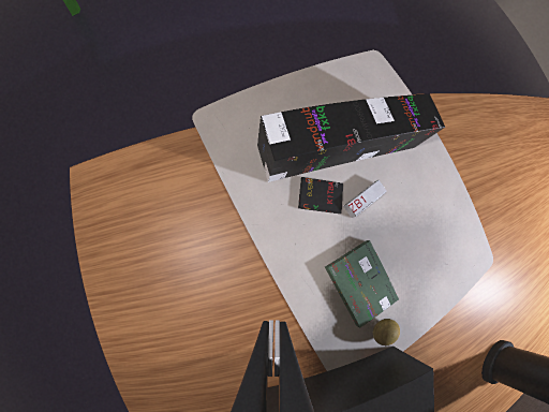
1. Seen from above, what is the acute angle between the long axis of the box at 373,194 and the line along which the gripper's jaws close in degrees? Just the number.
36
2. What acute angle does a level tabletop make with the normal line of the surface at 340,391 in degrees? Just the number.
0
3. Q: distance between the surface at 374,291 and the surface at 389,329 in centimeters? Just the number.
5
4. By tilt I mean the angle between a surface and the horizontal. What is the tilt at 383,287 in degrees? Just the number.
0
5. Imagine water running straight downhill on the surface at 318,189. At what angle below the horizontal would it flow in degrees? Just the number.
0
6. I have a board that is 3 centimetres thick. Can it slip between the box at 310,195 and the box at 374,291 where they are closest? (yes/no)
Yes
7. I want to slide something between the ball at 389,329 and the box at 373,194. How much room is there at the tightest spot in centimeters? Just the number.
14
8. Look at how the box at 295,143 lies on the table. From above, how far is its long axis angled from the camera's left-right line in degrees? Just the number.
16
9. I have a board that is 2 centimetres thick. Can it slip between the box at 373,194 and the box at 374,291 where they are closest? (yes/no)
Yes
